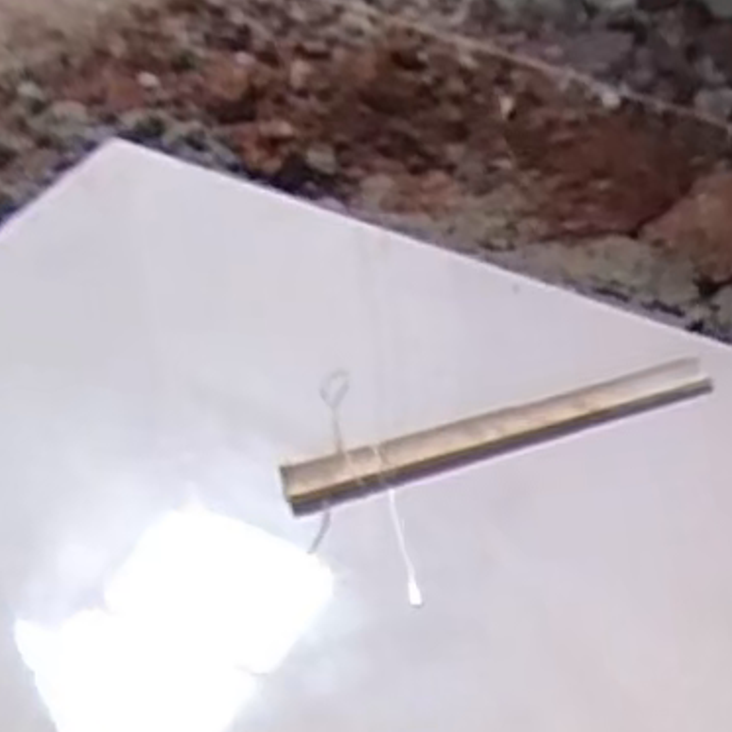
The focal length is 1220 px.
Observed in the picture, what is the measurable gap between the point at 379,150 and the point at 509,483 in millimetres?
376

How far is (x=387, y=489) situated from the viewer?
580 mm

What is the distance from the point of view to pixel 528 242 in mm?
830

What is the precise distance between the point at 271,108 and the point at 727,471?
464mm

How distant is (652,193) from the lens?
32.95 inches

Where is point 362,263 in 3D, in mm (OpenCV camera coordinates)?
(0, -55, 703)

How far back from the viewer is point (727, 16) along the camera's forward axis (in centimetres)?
89.4

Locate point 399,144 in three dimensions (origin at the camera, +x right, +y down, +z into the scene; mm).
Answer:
(27, -153, 899)

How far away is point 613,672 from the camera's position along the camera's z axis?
50.4cm

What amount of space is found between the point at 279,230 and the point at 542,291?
152mm

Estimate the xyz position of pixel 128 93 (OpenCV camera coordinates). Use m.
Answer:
(-0.160, -0.185, 0.926)

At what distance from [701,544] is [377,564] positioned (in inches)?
5.97

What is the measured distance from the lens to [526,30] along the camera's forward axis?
3.062ft

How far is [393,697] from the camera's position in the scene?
500mm

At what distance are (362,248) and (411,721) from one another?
0.303 meters

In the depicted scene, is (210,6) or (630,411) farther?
(210,6)

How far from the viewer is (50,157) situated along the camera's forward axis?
88.2 cm

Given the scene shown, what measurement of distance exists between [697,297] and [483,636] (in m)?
0.327

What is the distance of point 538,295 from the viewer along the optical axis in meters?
0.686
